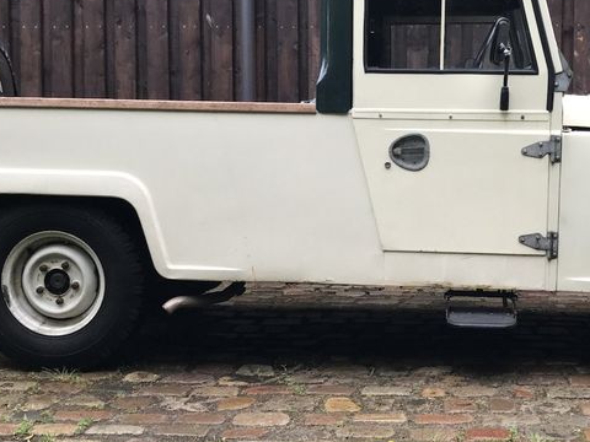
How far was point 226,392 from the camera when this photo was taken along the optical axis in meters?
4.49

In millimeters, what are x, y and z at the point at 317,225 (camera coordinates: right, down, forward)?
(121, 22, 4544)

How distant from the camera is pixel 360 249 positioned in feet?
14.8

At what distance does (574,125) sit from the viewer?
4433mm

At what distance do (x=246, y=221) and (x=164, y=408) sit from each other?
1.03 metres

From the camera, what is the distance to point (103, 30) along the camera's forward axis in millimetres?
7740

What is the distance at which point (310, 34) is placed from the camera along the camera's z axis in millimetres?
7499

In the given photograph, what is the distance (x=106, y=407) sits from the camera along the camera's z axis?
428 cm

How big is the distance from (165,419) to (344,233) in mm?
1273

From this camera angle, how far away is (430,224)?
4467mm

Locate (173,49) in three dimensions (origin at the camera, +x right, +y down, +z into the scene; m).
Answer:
(-1.03, -1.48, 7.67)

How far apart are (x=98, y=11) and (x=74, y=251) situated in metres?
3.48

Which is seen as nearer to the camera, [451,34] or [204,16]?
[451,34]

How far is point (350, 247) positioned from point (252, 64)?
11.0 feet

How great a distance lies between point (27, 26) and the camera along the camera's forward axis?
7.82m

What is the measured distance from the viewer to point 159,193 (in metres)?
4.66

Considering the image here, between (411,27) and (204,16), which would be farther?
(204,16)

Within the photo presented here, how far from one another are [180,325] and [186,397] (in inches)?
68.2

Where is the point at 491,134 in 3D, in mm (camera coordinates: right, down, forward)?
(999, -441, 4389)

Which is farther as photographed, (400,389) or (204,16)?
(204,16)

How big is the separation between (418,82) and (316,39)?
319 cm
